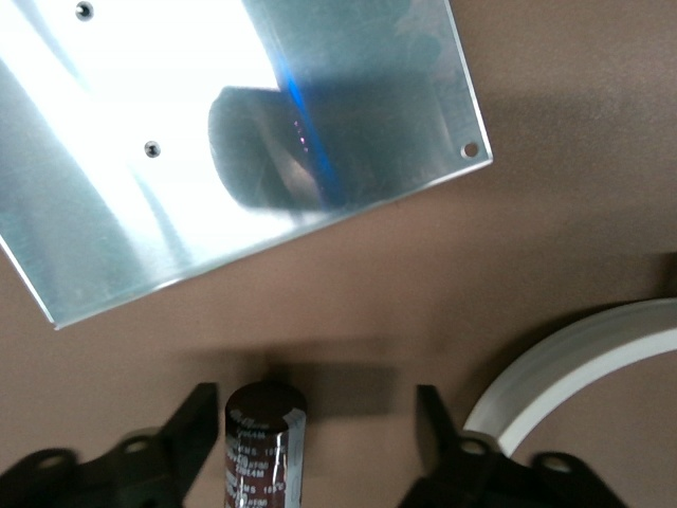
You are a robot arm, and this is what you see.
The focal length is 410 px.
> Output the position of the dark cylindrical electrolytic capacitor minus the position of the fingertips, along camera axes x right, y down, z forward, in millimeters.
(-17, -8, -17)
> What are the coordinates, in millimeters, of the white curved strip in a camera-centered frame with axes x right, y down, z forward?
(91, 27, 137)
